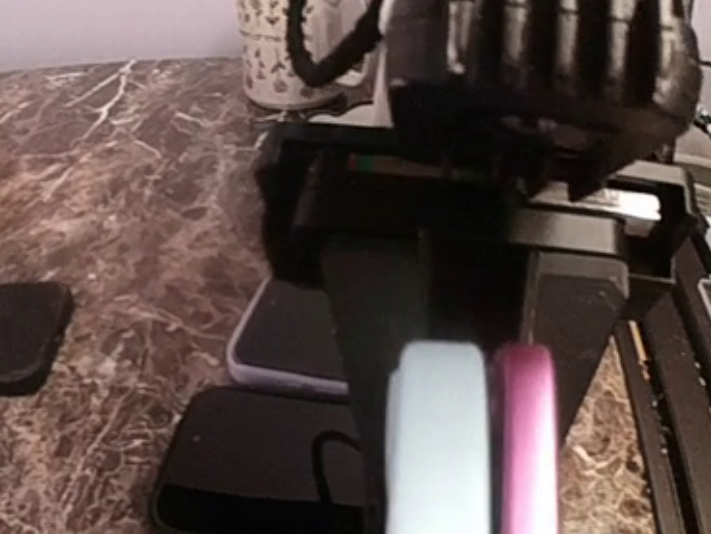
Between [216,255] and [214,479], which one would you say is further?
[216,255]

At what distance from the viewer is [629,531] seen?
0.22 m

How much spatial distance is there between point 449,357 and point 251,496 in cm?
17.0

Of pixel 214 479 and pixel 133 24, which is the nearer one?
pixel 214 479

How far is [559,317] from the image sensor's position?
0.417 ft

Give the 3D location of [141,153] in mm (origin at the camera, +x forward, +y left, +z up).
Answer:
(478, 161, 86)

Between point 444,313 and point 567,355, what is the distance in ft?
0.09

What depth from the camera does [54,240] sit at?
388 millimetres

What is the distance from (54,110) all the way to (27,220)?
0.648 ft

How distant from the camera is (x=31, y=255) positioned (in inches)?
14.87

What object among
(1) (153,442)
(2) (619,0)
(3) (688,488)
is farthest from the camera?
(1) (153,442)

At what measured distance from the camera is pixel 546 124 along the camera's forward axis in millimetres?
76

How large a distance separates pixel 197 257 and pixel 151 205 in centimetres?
7.1

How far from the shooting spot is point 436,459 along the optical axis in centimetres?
7.8

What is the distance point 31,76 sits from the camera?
25.38 inches

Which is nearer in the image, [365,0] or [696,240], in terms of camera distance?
[696,240]

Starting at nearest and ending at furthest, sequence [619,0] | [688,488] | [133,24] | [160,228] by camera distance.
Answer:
1. [619,0]
2. [688,488]
3. [160,228]
4. [133,24]

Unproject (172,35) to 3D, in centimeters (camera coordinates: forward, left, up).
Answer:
(71.6, 21.2, 26.8)

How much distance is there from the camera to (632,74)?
6.5 centimetres

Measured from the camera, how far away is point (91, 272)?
36.0 centimetres

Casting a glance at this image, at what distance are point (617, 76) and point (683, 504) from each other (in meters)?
0.24

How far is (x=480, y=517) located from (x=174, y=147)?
17.74 inches

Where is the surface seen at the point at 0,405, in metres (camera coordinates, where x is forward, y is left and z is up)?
(0.280, 0.170, -0.064)
